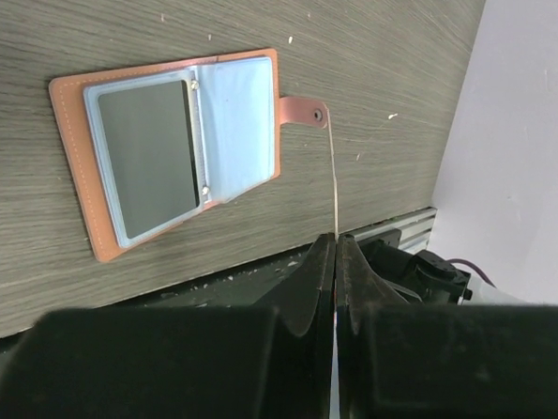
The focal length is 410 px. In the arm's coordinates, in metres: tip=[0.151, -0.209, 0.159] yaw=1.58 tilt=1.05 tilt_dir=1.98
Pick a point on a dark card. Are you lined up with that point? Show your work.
Dark card: pixel (148, 156)
Going straight down, the gripper lands at: (107, 157)
Error right in the image ~ 0.023 m
Error up in the image ~ -0.007 m
Image right, in the arm's axes = (cos(yaw), sin(yaw)) = (cos(1.58), sin(1.58)) = (-0.009, 1.000)
Image up, in the arm's axes = (-sin(yaw), cos(yaw)) = (-1.000, -0.009)
Move = error right * image right + error up * image up = 0.023 * (-0.009, 1.000) + (-0.007) * (-1.000, -0.009) = (0.007, 0.023) m
Goal = tip + move = (0.151, -0.209) + (0.007, 0.023) = (0.158, -0.186) m
Length of the move = sqrt(0.007**2 + 0.023**2) = 0.024 m
Lined up (within 0.02 m)? 0.024 >= 0.02, so no
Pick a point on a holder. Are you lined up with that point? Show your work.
Holder: pixel (236, 122)
Going straight down, the gripper lands at: (107, 157)
Error right in the image ~ 0.093 m
Error up in the image ~ -0.008 m, after correcting for the viewing angle (in raw pixels, the point is above the landing spot)
Image right, in the arm's axes = (cos(yaw), sin(yaw)) = (cos(1.58), sin(1.58)) = (-0.009, 1.000)
Image up, in the arm's axes = (-sin(yaw), cos(yaw)) = (-1.000, -0.009)
Move = error right * image right + error up * image up = 0.093 * (-0.009, 1.000) + (-0.008) * (-1.000, -0.009) = (0.007, 0.093) m
Goal = tip + move = (0.151, -0.209) + (0.007, 0.093) = (0.158, -0.116) m
Length of the move = sqrt(0.007**2 + 0.093**2) = 0.093 m
Lined up (within 0.02 m)? 0.093 >= 0.02, so no
